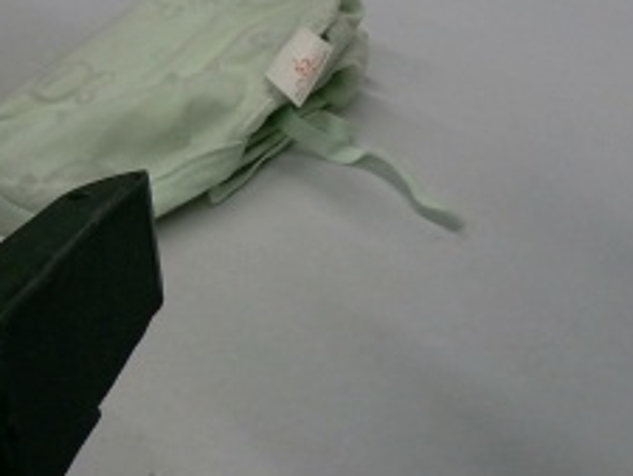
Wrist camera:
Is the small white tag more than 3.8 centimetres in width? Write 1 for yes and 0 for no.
0

